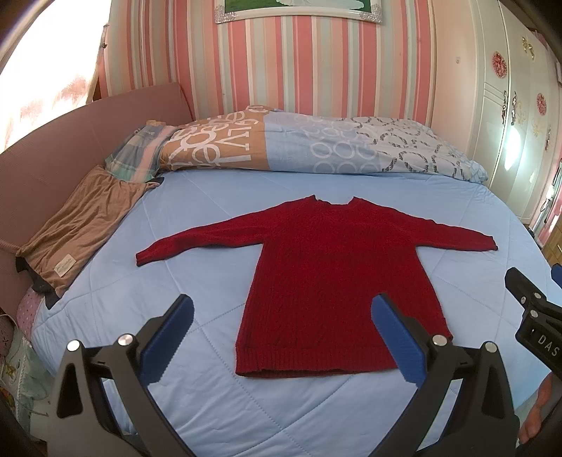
* **light blue bed cover in frame:** Yes
